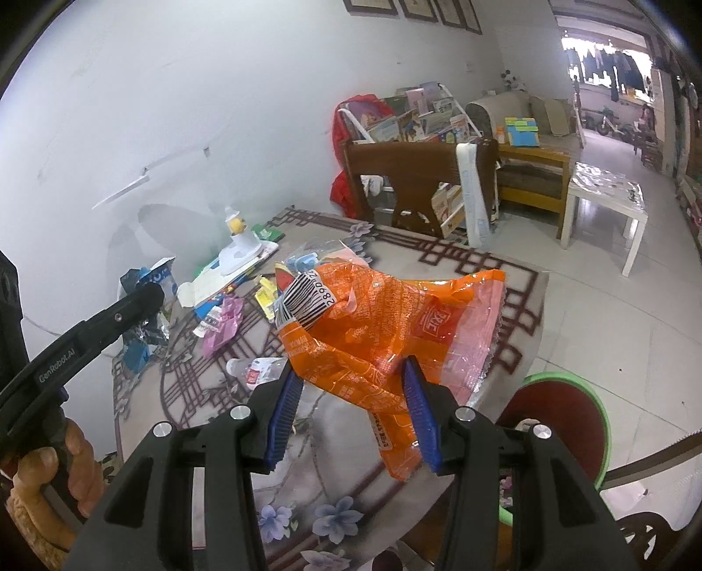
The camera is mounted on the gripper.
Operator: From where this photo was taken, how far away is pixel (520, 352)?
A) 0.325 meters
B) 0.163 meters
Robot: A)
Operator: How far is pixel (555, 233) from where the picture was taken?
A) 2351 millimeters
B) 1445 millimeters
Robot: B)
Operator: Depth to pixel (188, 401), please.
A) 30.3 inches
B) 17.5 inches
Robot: B)
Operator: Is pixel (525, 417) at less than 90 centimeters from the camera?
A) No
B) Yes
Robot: B)
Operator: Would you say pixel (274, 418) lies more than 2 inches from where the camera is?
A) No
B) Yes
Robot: B)
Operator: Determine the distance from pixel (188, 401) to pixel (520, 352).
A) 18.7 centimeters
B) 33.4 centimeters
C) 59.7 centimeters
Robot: C)
